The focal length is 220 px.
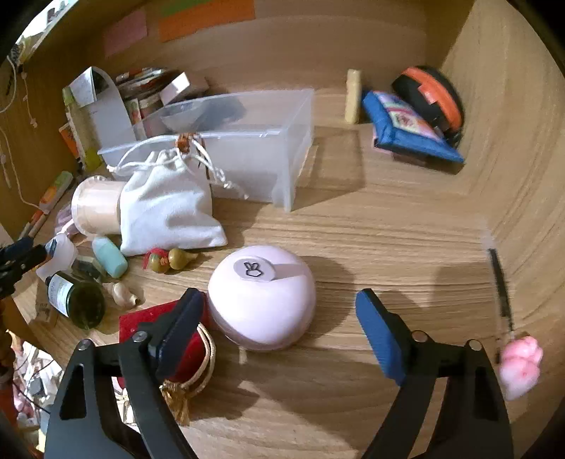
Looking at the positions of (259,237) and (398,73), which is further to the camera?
(398,73)

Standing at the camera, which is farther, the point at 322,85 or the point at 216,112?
the point at 322,85

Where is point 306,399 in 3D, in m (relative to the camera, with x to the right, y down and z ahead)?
(0.016, 0.092, 0.097)

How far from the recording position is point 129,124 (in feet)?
0.993

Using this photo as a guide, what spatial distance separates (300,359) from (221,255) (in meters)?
0.099

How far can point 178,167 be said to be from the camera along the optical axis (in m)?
0.149

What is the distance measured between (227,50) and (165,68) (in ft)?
0.486

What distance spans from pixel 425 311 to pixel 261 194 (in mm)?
168

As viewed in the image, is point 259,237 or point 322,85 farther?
point 322,85

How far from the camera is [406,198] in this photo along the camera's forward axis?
0.201 meters

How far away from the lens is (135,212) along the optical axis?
0.459 ft

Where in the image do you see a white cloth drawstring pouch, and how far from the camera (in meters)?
(166, 212), 0.144 meters

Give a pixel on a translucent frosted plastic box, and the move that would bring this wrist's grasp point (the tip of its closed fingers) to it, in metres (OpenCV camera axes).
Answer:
(247, 155), offset (-0.026, -0.100, 0.035)

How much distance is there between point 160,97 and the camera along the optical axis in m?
0.313

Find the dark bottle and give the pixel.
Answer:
[76, 300]

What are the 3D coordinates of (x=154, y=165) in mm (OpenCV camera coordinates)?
(-101, -56, 149)

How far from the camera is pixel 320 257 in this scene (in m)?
0.162

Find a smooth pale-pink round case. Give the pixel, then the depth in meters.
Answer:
(261, 300), 0.099 meters

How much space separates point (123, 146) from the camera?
0.181 metres

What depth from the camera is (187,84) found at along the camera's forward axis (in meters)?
0.291

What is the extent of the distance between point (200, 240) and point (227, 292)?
0.069 meters
